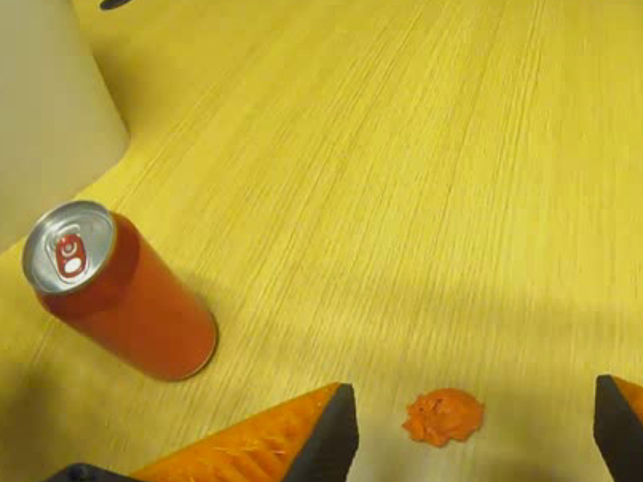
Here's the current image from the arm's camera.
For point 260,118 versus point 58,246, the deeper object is point 260,118.
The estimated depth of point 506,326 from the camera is 260 mm.
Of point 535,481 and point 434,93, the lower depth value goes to point 535,481.
